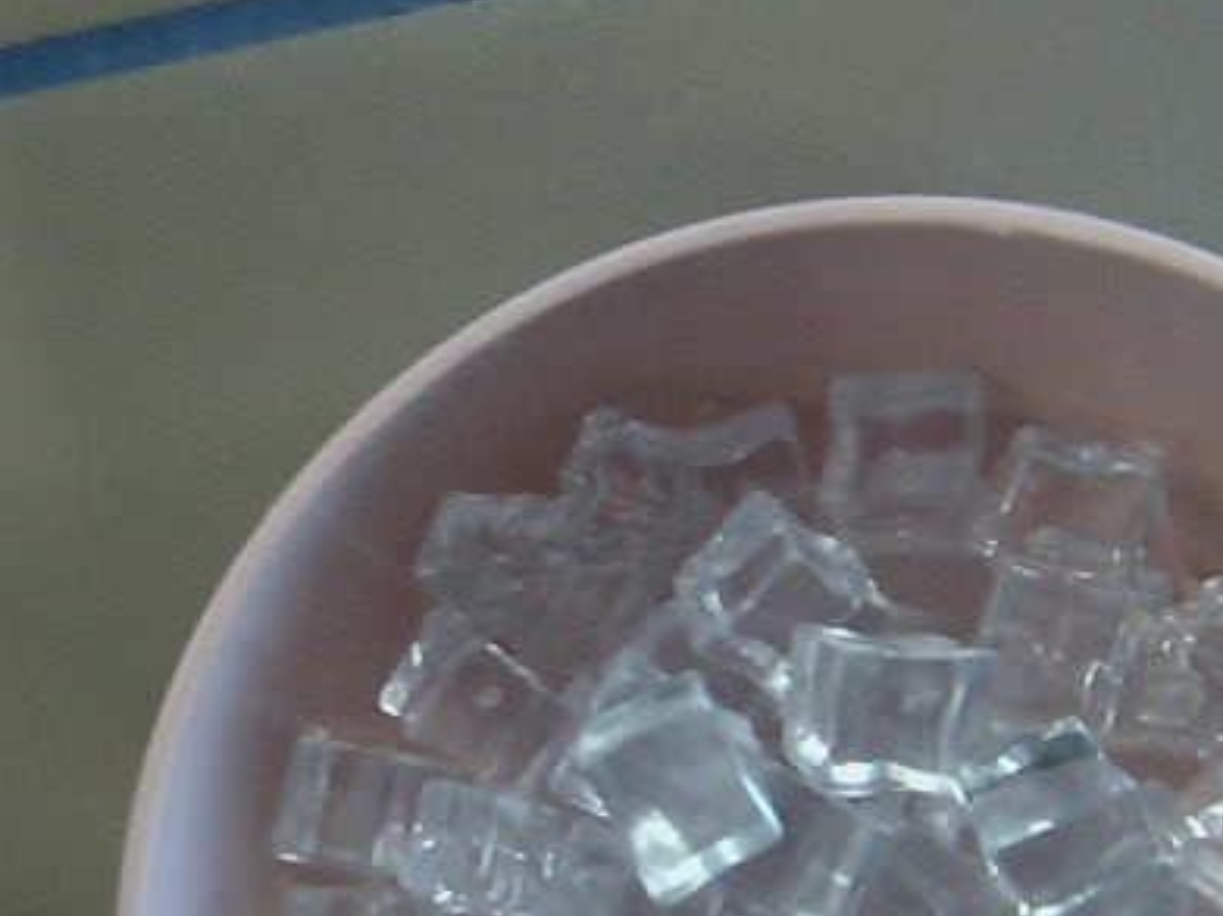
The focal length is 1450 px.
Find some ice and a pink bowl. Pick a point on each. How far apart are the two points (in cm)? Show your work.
Ice: pixel (880, 704), depth: about 21.6 cm
Pink bowl: pixel (1096, 326), depth: about 19.8 cm
Gap across the image: about 5.8 cm
Depth gap = 21.6 - 19.8 = 1.8 cm
Distance = sqrt(gap across the image^2 + depth gap^2) = sqrt(5.8^2 + 1.8^2) = 6.1 cm
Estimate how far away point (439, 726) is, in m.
0.24
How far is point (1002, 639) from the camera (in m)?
0.22
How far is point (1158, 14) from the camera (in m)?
0.28
